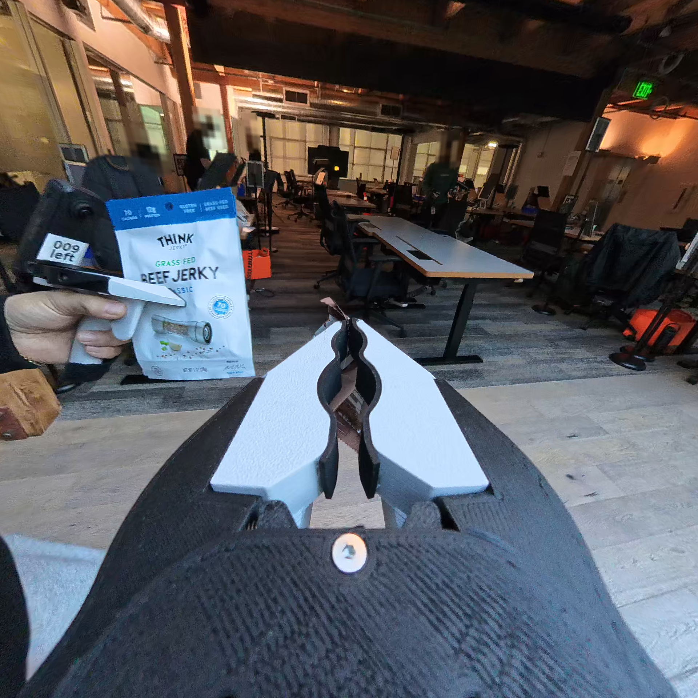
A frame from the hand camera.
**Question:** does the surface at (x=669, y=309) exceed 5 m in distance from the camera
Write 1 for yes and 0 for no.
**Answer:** 0

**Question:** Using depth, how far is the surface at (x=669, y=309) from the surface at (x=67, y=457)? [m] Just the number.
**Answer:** 4.06

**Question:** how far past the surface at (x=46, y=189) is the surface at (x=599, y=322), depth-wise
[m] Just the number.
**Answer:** 2.96

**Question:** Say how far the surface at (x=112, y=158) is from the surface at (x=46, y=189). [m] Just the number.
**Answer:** 1.31

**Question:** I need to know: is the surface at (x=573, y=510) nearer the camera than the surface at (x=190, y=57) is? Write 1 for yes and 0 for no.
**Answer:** 1

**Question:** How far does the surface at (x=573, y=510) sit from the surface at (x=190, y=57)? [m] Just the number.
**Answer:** 6.86

